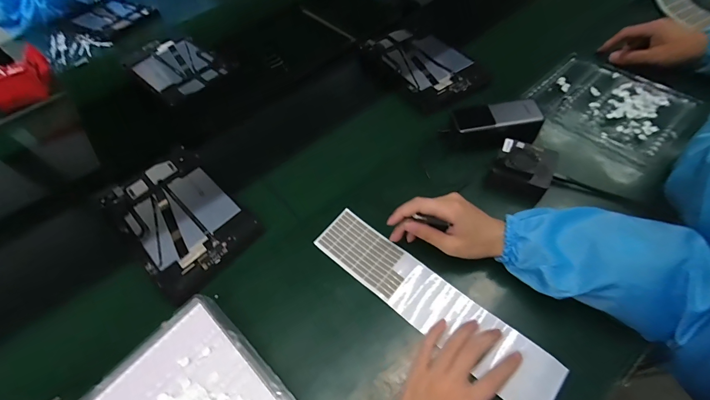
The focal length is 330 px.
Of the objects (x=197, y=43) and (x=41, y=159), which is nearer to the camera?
(x=197, y=43)

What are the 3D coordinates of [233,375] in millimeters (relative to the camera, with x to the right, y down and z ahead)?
(-128, 185, 348)

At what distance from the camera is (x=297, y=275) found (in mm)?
440

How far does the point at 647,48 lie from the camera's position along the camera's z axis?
581 millimetres

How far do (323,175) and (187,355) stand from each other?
0.308 m

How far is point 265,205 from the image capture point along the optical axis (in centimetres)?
50.7

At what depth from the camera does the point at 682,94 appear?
21.00 inches

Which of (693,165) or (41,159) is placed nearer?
(693,165)

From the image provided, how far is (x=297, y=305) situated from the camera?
1.367 feet

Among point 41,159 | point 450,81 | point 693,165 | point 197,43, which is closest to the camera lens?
point 693,165

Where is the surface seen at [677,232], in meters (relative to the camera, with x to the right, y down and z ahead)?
(0.340, 0.035, 0.347)

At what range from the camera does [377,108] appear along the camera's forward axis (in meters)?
0.603

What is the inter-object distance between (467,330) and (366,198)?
0.730 ft

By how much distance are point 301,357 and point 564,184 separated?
433mm

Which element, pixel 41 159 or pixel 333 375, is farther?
pixel 41 159

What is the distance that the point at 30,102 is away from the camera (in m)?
0.726

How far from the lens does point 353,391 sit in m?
0.360

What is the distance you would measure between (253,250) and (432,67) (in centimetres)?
47.2

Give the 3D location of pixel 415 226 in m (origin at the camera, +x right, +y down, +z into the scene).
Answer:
(0.073, 0.033, 0.402)

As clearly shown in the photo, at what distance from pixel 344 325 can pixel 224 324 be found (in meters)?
0.142

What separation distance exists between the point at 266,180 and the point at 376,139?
198 mm

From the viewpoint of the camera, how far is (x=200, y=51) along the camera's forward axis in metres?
0.711

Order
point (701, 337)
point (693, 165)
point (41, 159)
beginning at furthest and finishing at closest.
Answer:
1. point (41, 159)
2. point (693, 165)
3. point (701, 337)
